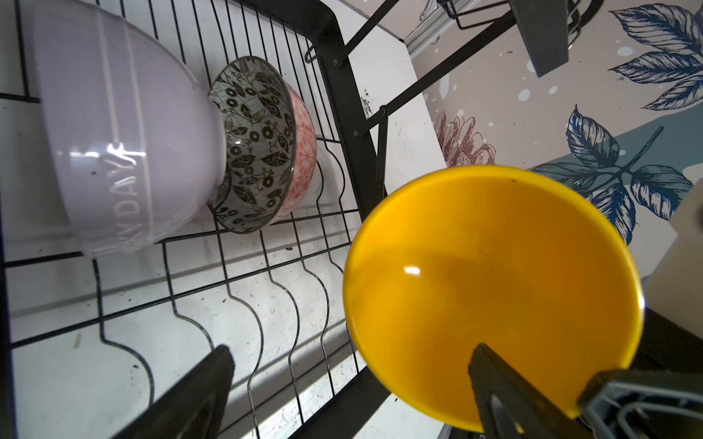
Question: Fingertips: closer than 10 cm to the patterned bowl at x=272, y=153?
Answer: No.

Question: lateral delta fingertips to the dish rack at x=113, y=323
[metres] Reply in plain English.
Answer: The left-right offset of the dish rack at x=113, y=323 with respect to the end effector is 0.148 m left.

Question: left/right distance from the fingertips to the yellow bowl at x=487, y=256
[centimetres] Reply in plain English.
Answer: The sideways correction needed to align the end effector with the yellow bowl at x=487, y=256 is 7.5 cm right.

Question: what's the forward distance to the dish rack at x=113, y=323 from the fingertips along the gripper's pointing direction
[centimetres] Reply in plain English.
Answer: The approach-axis offset between the TCP and the dish rack at x=113, y=323 is 5.1 cm.

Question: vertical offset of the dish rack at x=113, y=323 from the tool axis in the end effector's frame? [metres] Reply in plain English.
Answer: The up/down move of the end effector in its own frame that lines it up with the dish rack at x=113, y=323 is 0.041 m down.

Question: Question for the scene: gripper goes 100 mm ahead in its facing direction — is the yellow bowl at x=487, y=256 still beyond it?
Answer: No.

